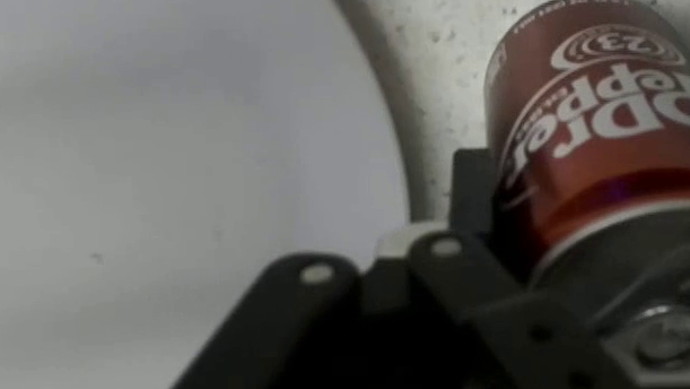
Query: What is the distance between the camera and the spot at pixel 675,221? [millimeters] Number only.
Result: 126
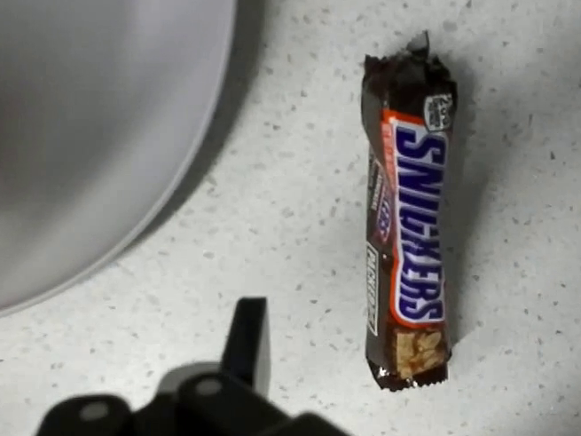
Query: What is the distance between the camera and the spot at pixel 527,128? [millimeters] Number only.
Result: 232
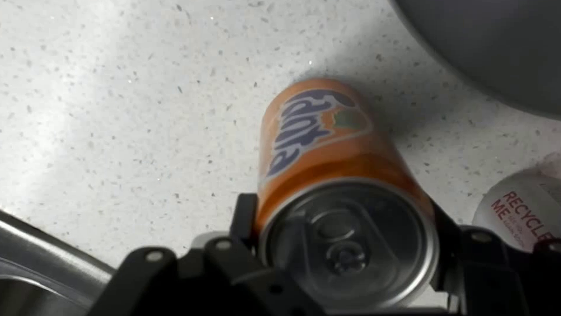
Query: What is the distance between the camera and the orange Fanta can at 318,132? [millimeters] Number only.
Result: 156
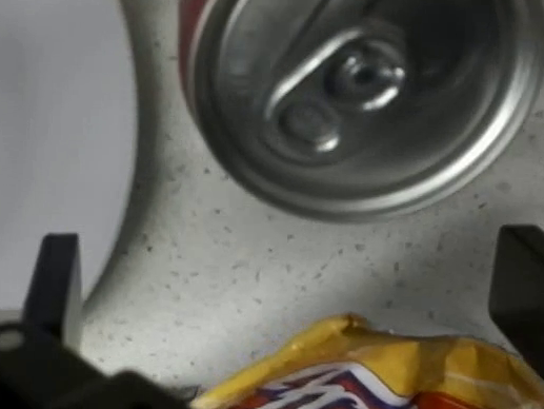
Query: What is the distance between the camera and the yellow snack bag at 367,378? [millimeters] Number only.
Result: 223
